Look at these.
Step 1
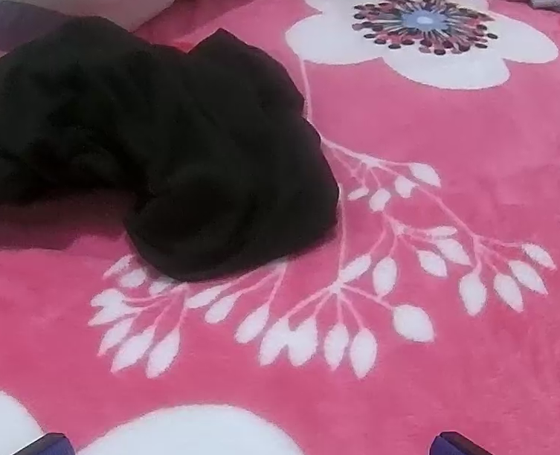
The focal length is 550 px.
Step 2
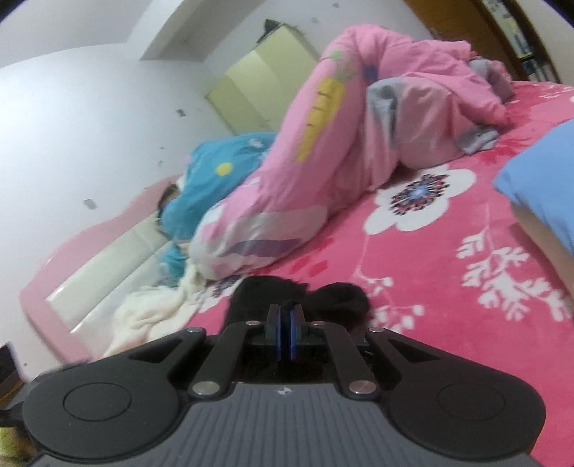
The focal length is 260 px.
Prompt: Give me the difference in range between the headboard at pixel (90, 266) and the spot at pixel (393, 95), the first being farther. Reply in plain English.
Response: I'd say 61.5 centimeters.

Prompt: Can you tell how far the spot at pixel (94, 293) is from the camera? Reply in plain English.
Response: Somewhere near 103.6 centimeters.

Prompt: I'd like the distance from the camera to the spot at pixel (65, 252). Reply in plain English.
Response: About 101.0 centimeters.

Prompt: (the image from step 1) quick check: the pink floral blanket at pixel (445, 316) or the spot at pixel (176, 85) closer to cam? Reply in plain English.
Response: The pink floral blanket at pixel (445, 316), it seems.

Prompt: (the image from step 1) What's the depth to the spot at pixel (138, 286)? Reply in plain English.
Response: Roughly 24.9 centimeters from the viewpoint.

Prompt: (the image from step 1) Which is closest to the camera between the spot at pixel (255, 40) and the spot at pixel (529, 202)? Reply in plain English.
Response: The spot at pixel (529, 202) sits closer.

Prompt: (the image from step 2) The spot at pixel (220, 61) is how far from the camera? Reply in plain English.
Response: Estimated at 238.1 centimeters.

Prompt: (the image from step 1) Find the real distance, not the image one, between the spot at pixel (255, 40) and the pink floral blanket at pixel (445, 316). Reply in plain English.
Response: 32.6 centimeters or so.

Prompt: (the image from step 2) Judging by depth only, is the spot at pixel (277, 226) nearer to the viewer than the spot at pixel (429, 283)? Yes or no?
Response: No

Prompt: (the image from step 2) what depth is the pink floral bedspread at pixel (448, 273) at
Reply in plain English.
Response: That's 24.8 centimeters.

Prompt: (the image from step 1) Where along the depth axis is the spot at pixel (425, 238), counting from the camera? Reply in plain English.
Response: Estimated at 26.0 centimeters.

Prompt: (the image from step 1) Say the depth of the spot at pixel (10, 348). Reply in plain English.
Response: That's 22.4 centimeters.

